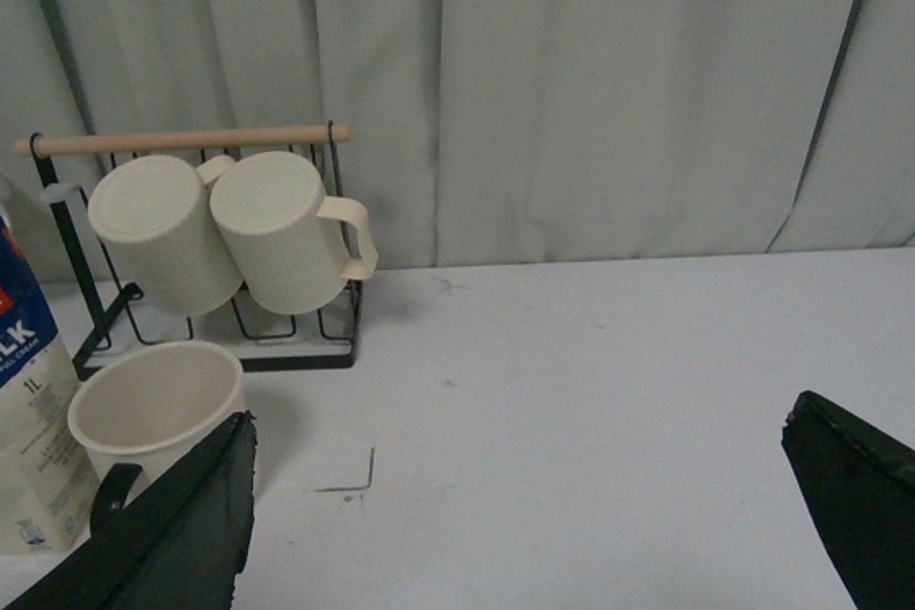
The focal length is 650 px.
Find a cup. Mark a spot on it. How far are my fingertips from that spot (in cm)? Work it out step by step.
Where the fingertips would meet: pixel (492, 415), depth ≈ 10.0 cm
Cup: pixel (275, 216), depth ≈ 41.6 cm
Ahead = object depth − fingertip depth = 41.6 − 10.0 = 31.6 cm
Right of the fingertips ≈ -11.4 cm
Down from the fingertips ≈ -5.6 cm
Straight-line distance = √(ahead² + right² + down²) = √(31.6² + (-11.4)² + (-5.6)²) = 34.1 cm
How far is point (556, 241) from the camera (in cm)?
62.4
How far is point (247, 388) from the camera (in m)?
0.494
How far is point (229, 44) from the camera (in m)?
0.491
